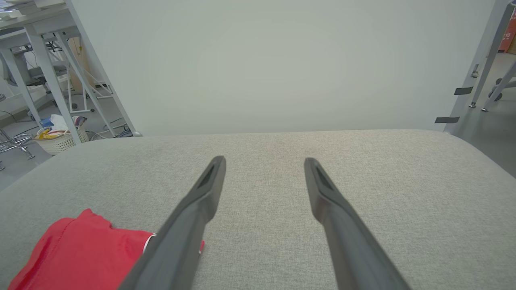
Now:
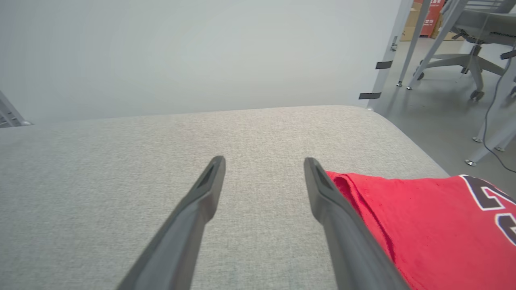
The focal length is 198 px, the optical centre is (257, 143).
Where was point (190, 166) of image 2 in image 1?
[303, 176]
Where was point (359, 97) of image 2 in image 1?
[435, 121]
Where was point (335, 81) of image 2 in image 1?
[410, 105]
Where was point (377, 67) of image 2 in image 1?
[456, 92]
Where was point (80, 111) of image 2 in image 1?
[180, 126]
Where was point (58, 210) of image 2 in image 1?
hidden
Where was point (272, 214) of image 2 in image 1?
[384, 219]
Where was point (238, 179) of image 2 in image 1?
[347, 190]
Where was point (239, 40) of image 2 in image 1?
[321, 71]
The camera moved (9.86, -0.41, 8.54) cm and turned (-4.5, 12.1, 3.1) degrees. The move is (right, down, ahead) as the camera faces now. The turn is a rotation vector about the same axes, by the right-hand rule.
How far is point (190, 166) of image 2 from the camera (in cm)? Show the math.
Same point in image 1: (303, 176)
Lens distortion: small
Corrected for the turn = (303, 176) rotated by (4.5, -12.1, -3.1) degrees = (261, 158)
Shift in x = 261 − 190 = 71 px
Pixels from centre = 261 − 257 = 4 px
Depth = (focal length × move right − pixels from centre × move ahead) ÷ shift = (198 × 9.86 − 4 × 8.54) ÷ 71 = (1952.28 − 34.16) ÷ 71 = 1918.12 ÷ 71 = 27.0 cm
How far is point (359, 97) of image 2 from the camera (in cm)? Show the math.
Same point in image 1: (435, 121)
Lens distortion: too large to triangulate
Depth by eye ≈ 62.1 cm
